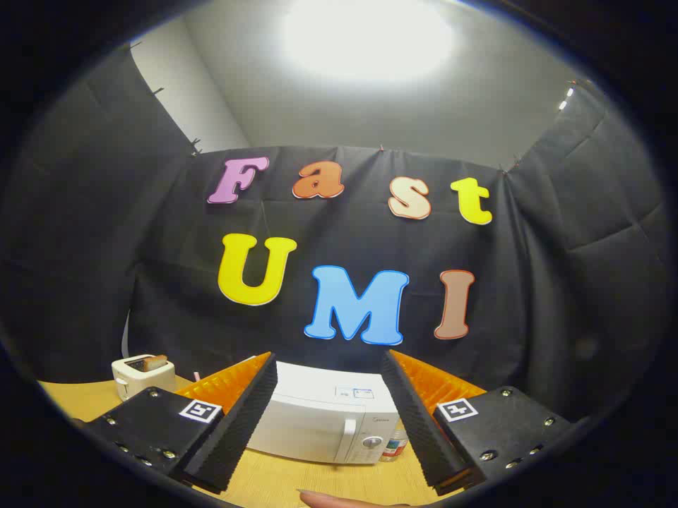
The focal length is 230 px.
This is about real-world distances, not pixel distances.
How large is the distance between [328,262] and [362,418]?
60.4 centimetres

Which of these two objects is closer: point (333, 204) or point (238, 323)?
point (238, 323)

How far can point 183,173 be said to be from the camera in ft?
3.340

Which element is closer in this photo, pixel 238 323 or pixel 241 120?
pixel 238 323

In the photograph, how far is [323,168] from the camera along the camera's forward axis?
1027 mm

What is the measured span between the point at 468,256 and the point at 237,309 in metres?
0.909

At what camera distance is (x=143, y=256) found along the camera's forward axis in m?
0.802

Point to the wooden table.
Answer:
[312, 480]

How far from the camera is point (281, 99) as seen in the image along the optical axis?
1.806 m

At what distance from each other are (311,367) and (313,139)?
2523 millimetres

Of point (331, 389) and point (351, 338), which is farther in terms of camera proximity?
point (351, 338)

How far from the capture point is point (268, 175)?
101.8 centimetres

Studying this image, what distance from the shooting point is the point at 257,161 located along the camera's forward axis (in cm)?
105.9

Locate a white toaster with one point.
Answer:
[142, 375]

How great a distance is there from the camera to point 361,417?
0.319 meters

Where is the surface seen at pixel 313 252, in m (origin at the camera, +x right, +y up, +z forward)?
(-0.092, 0.008, 0.851)

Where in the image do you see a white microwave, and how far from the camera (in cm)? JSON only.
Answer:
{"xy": [328, 415], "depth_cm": 32.5}

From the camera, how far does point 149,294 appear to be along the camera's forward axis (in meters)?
0.754

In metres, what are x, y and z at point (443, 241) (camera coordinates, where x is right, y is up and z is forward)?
(0.406, 0.058, 0.834)

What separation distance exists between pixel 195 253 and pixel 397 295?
0.825 m
